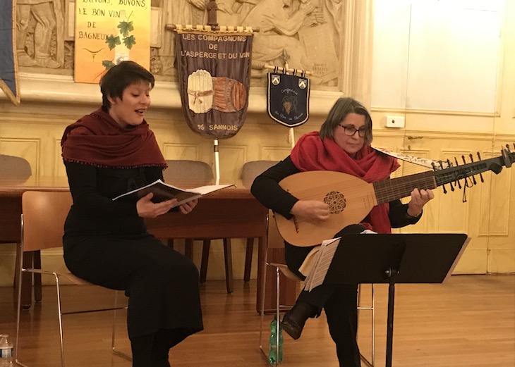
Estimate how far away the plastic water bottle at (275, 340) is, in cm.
307.0
